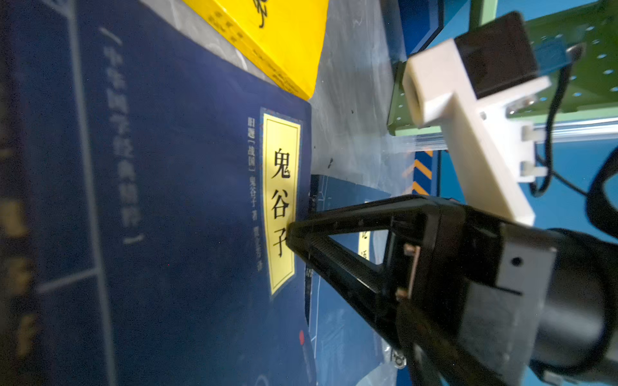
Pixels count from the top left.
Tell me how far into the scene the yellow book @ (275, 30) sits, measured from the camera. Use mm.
114 mm.
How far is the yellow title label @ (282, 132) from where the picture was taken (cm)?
13 cm.
